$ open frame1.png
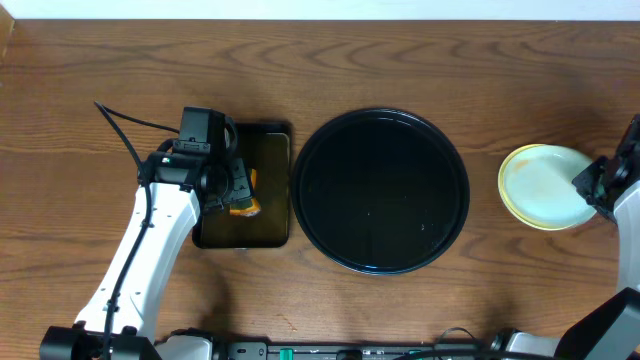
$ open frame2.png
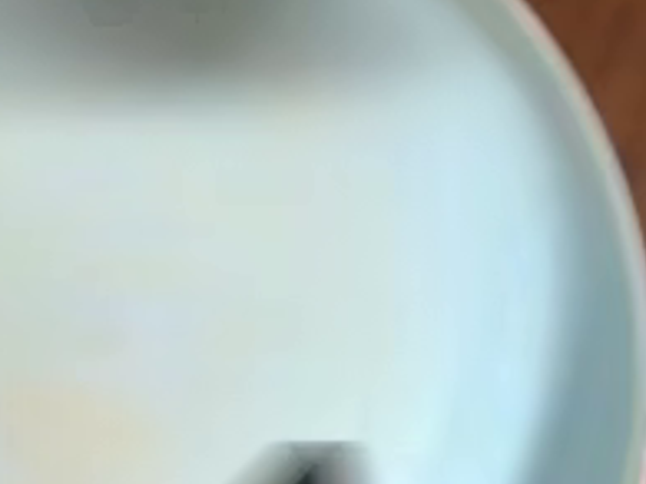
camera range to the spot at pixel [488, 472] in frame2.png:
8.5 inches
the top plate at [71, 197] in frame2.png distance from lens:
8.7 inches
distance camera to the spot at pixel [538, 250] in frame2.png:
8.2 inches
